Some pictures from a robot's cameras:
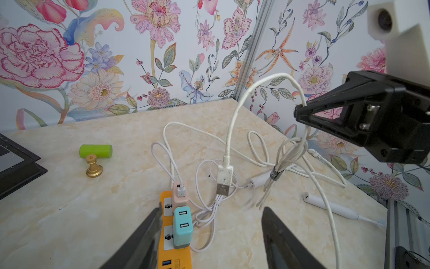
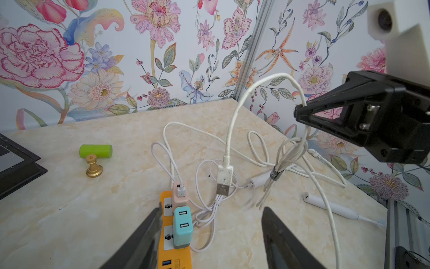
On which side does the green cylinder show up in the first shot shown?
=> left
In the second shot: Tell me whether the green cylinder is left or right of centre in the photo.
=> left
